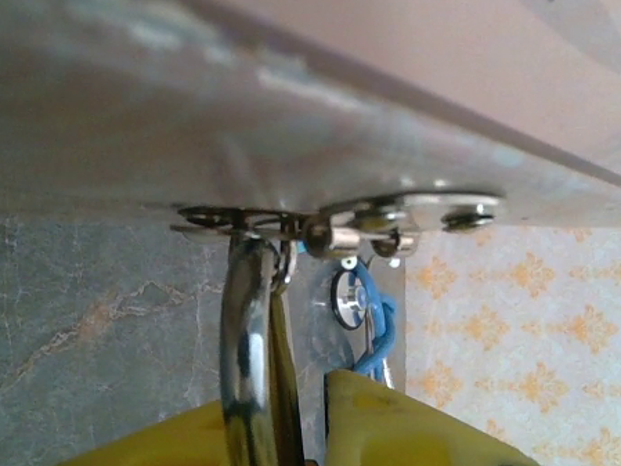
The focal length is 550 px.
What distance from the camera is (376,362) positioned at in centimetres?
42.1

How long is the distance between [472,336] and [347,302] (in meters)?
0.38

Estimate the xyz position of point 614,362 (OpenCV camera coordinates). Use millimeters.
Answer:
(363, 155, 667)

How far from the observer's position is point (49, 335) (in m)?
0.15

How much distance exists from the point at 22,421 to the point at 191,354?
0.08 m

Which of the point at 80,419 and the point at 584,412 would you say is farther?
the point at 584,412

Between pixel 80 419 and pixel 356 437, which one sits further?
pixel 80 419

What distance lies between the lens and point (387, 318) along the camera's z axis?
438 millimetres

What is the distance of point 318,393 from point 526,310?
446 millimetres

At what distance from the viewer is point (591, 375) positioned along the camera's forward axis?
2.202 feet

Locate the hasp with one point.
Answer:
(410, 209)

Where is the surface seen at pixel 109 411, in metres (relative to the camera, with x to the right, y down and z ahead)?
(-0.064, 0.057, 0.173)

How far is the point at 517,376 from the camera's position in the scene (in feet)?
2.29

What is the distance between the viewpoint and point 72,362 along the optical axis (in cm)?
15.9

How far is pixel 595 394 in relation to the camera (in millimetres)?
664

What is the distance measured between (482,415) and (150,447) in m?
0.69

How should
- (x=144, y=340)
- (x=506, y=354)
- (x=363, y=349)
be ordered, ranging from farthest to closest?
(x=506, y=354), (x=363, y=349), (x=144, y=340)

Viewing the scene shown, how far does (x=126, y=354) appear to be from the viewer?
0.18 meters
